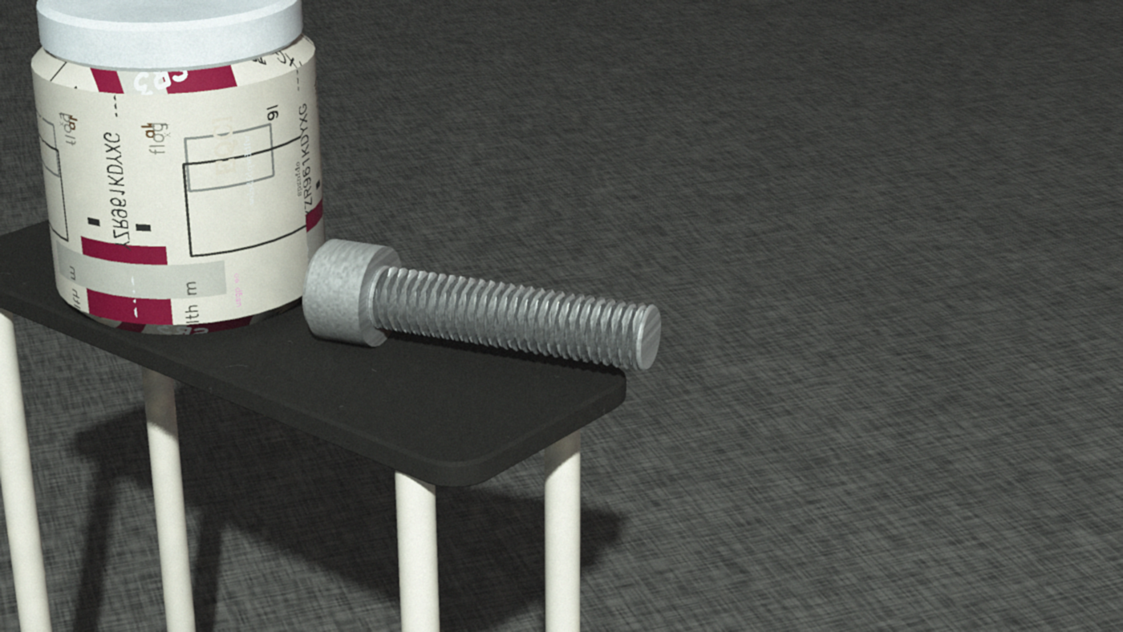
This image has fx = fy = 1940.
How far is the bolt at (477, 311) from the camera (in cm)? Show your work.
Real size ≈ 10.9 cm
Endpoints: (303, 284), (659, 341)
Size in pixels = √((659 - 303)² + (341 - 284)²) = 361 px
Depth = focal length · real size / size in pixels = 1940 · 10.9 / 361 = 58.6 cm
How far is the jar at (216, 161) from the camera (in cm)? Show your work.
Real size ≈ 8.5 cm
Endpoints: (43, 171), (320, 156)
Size in pixels = √((320 - 43)² + (171 - 156)²) = 277 px
Depth = focal length · real size / size in pixels = 1940 · 8.5 / 277 = 59.5 cm
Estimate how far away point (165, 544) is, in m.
0.751
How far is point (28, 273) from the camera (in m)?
0.653
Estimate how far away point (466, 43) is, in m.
1.759
